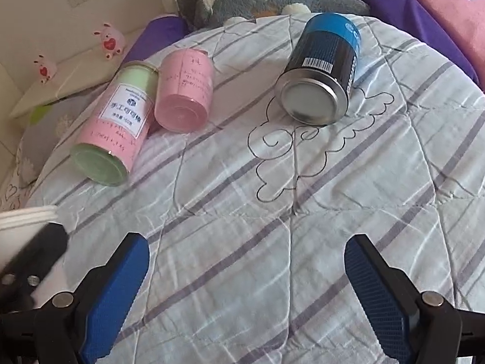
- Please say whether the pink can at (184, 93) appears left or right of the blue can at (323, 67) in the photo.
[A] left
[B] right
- [A]
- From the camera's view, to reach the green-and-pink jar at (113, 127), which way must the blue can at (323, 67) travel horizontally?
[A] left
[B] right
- [A]
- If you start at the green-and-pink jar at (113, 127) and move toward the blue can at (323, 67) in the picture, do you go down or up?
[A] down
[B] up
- [B]
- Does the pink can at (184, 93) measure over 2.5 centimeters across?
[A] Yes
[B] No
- [A]
